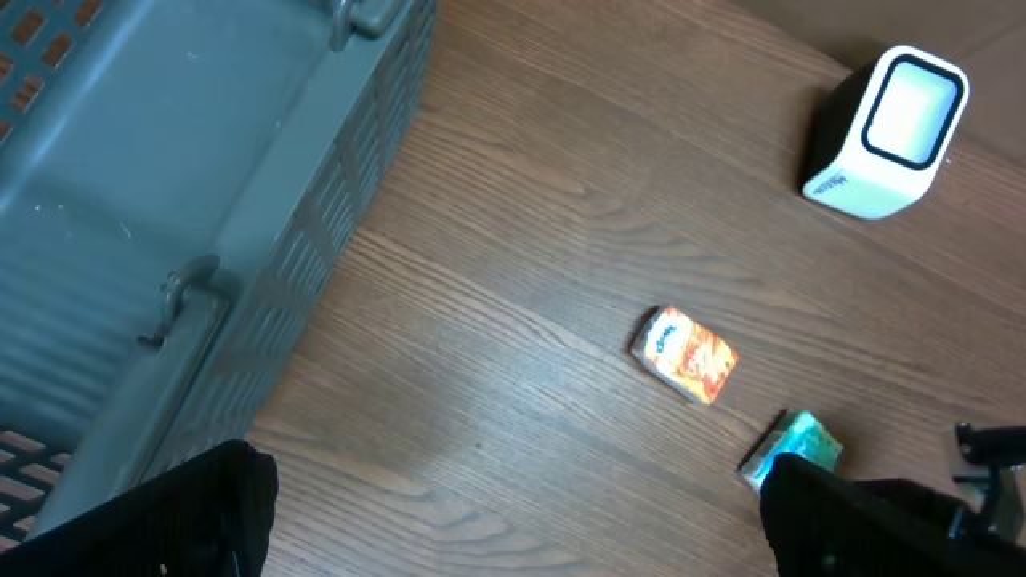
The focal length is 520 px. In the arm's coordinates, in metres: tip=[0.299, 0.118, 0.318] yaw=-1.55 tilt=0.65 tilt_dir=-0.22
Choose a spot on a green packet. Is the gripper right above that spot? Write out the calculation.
Green packet: at (799, 438)
Where the gripper would land: (438, 404)
Error right in the image ≈ 0.299 m
Error up in the image ≈ -0.027 m
Image right, in the arm's axes = (cos(yaw), sin(yaw)) = (cos(-1.55), sin(-1.55)) = (0.021, -1.000)
Image up, in the arm's axes = (-sin(yaw), cos(yaw)) = (1.000, 0.021)
Move = error right · image right + error up · image up = 0.299 · (0.021, -1.000) + (-0.027) · (1.000, 0.021) = (-0.021, -0.300) m
Goal = tip + move = (0.299, 0.118) + (-0.021, -0.300) = (0.278, -0.182) m
Distance to move = √((-0.021)² + (-0.300)²) = 0.301 m
Lined up (within 0.02 m)? 0.301 ≥ 0.02, so no
